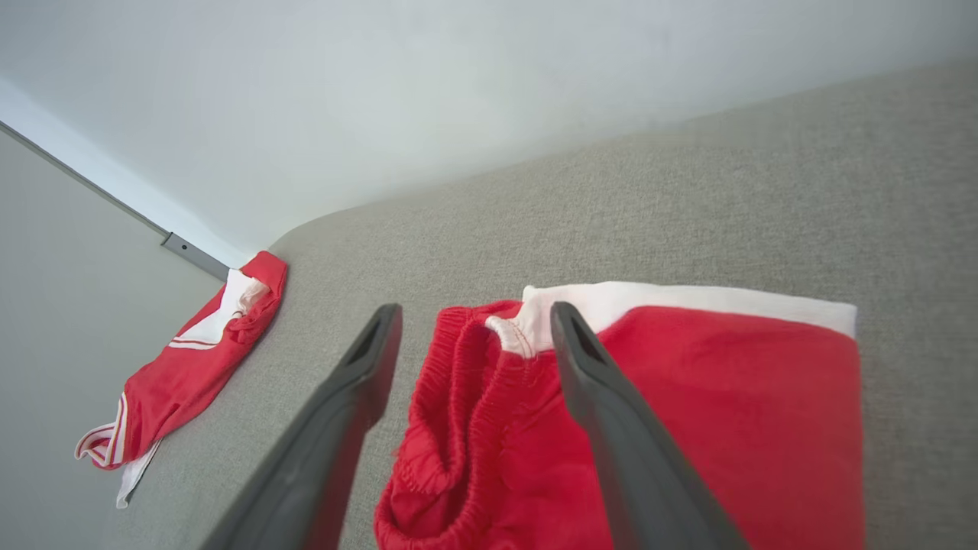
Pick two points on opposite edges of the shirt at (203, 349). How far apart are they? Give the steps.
True size ~ 29.0 cm
Opposite edges: (105, 469), (279, 258)
Size in pixels = sqrt((279 - 105)**2 + (469 - 258)**2) = 273 px
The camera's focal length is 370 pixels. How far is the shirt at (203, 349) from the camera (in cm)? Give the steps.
Depth = focal length * true size / size in pixels = 370 * 29.0 / 273 = 39.3 cm
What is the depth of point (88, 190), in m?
0.764
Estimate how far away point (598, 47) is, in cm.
35.3
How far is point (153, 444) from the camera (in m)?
0.388
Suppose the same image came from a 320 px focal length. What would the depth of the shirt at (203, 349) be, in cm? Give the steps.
Depth = focal length * true size / size in pixels = 320 * 29.0 / 273 = 34.0 cm
